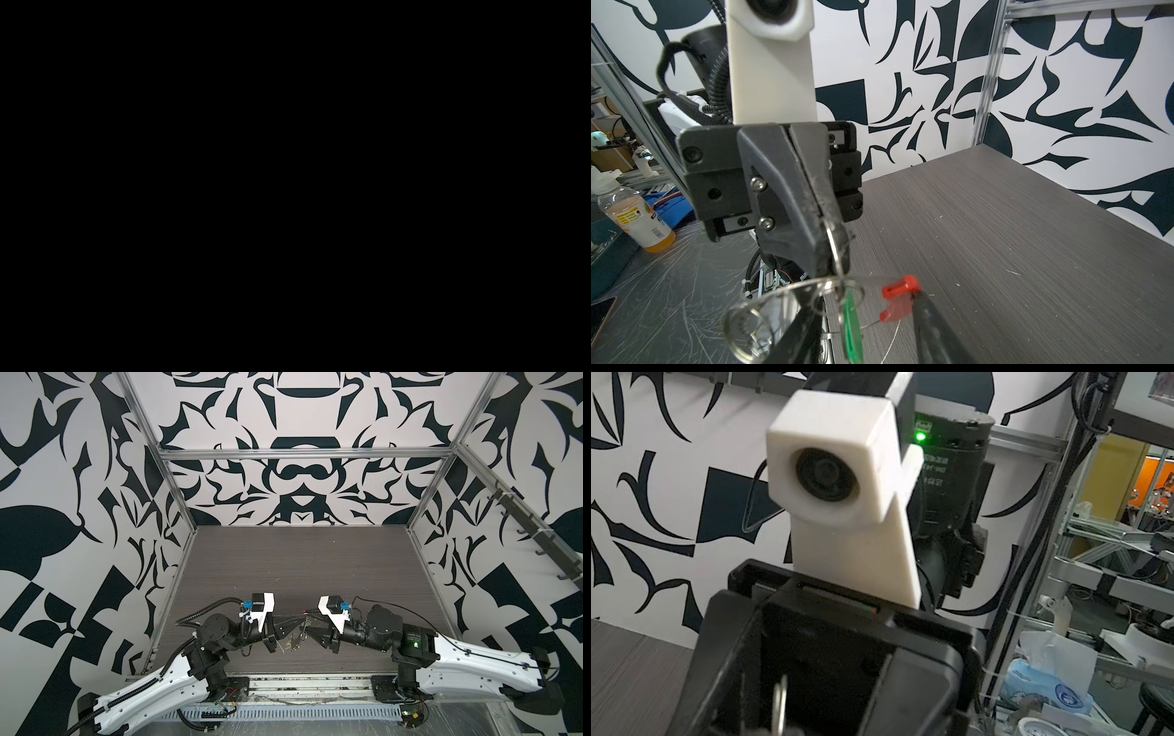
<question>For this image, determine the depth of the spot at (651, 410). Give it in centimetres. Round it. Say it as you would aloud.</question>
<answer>Sixty-five centimetres.</answer>
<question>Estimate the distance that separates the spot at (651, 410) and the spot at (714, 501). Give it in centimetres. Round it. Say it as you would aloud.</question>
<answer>Eighteen centimetres.</answer>
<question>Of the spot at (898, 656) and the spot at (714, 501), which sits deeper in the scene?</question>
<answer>The spot at (714, 501).</answer>
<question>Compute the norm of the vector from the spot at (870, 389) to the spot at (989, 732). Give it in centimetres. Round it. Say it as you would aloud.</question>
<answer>Seventy-six centimetres.</answer>
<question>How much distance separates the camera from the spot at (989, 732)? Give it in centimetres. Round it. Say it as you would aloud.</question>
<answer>Seventy-nine centimetres.</answer>
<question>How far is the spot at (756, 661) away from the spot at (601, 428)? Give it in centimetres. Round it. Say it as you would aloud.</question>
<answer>Seventy-one centimetres.</answer>
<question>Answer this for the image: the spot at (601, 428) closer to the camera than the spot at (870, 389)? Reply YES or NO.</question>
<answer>NO.</answer>
